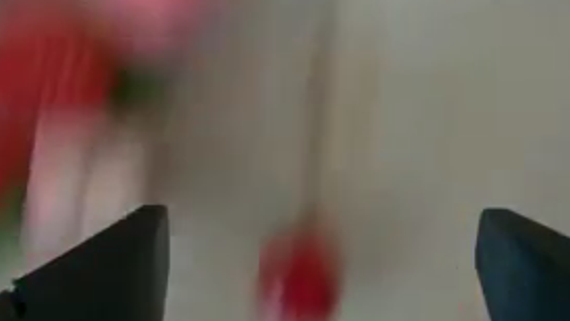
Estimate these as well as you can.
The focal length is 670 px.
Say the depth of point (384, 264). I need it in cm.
18.9

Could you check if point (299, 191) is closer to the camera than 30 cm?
yep

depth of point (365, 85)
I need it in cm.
17.5

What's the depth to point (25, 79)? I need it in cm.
13.8

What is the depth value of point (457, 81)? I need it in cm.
17.7

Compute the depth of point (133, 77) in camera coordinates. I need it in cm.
15.7

